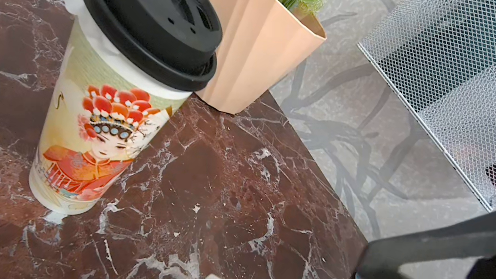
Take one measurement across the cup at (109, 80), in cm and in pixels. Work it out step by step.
True size ≈ 7.9 cm
Edge pixels: (60, 71), (187, 96)
Size in the image = √((187 − 60)² + (96 − 71)²) = 129 px
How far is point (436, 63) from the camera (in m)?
0.527
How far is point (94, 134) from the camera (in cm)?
20.5
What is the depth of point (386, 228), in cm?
69.1
